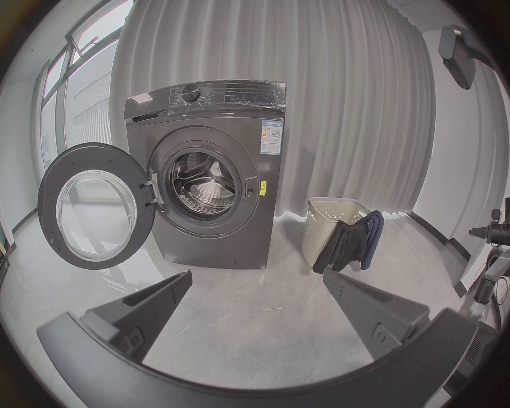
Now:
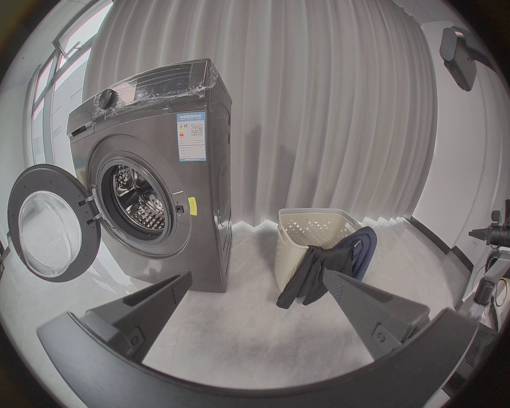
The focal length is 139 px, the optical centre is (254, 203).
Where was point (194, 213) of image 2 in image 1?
[263, 193]
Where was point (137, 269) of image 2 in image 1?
[184, 252]
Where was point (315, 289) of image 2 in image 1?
[342, 256]
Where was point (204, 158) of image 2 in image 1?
[278, 153]
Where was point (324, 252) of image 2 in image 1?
[348, 226]
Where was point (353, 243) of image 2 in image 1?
[367, 221]
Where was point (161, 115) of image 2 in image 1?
[249, 117]
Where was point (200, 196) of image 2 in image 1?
[271, 181]
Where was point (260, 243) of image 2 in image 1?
[285, 230]
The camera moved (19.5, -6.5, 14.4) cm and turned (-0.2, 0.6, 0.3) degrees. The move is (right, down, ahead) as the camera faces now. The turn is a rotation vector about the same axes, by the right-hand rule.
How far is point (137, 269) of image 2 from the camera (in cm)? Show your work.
Same point in image 1: (184, 252)
Lens distortion: too large to triangulate
Depth by eye ≈ 51.0 cm
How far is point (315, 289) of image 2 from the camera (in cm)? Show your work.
Same point in image 1: (342, 256)
Lens distortion: too large to triangulate
Depth by eye ≈ 45.0 cm
